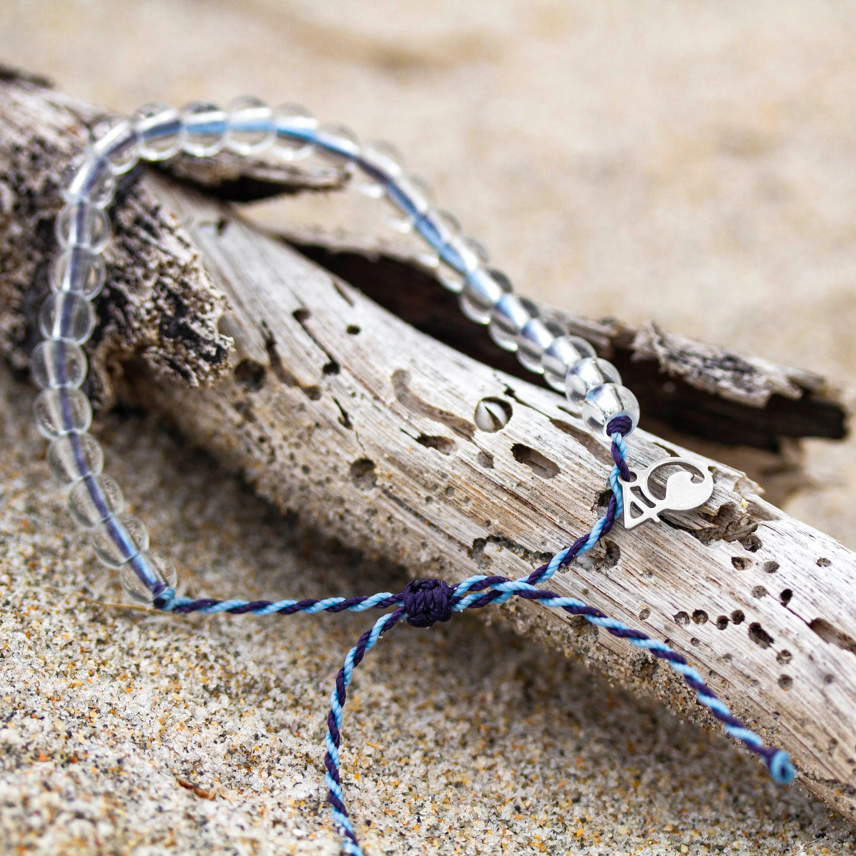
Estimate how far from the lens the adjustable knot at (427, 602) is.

16.0cm

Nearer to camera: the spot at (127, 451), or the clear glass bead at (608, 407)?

the clear glass bead at (608, 407)

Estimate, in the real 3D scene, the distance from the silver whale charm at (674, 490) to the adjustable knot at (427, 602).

3.6cm

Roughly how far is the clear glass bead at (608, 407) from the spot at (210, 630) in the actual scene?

6.7cm

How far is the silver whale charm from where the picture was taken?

15.7cm

